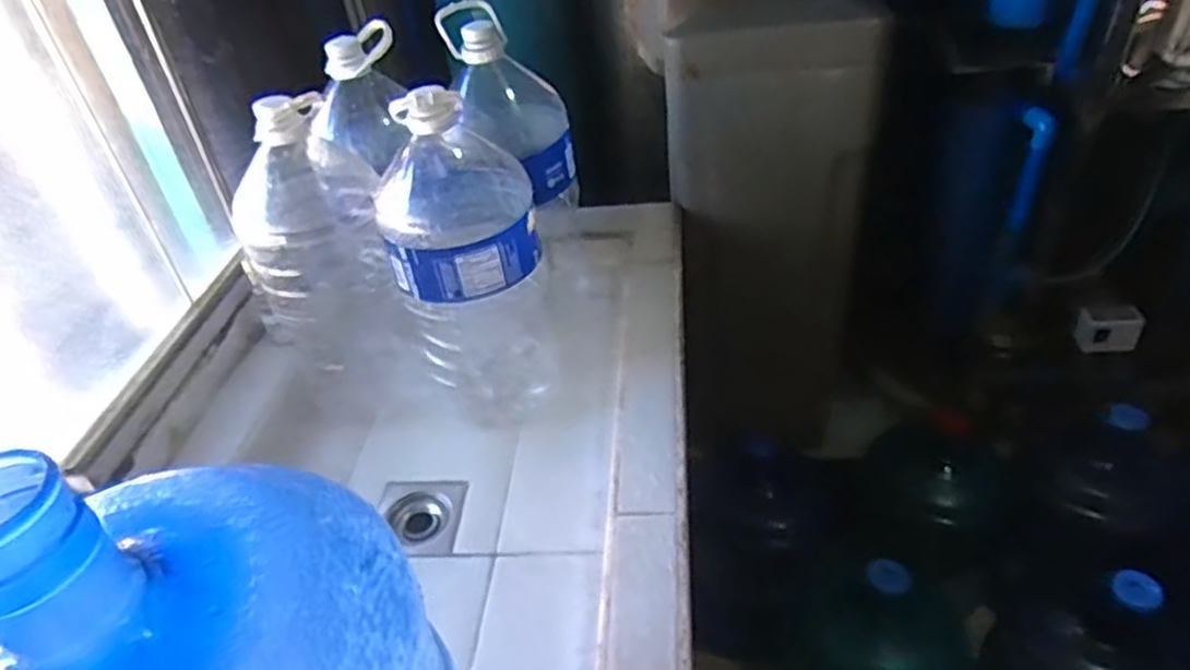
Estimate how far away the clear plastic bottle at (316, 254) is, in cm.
91.6
